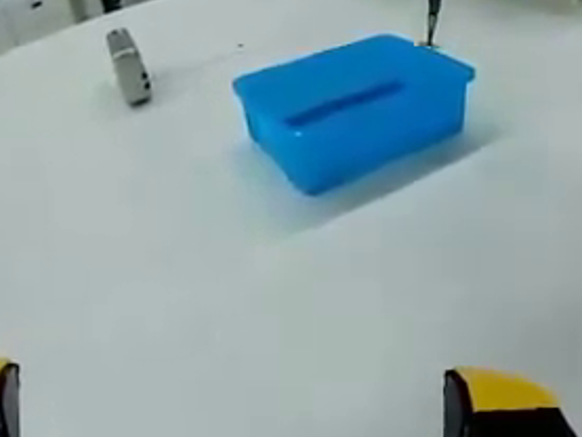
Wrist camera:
what is distance of the spot at pixel 503,1 to the camera Relative to the camera, the spot at pixel 503,1 sits at a depth of 24.5 in.
quick q: the spot at pixel 93,261 farther from cam than the spot at pixel 501,59? Reply YES or NO. NO.
How far away from the viewer does the spot at pixel 570,261 sit? The photo places the spot at pixel 570,261 at a depth of 9.2 in.
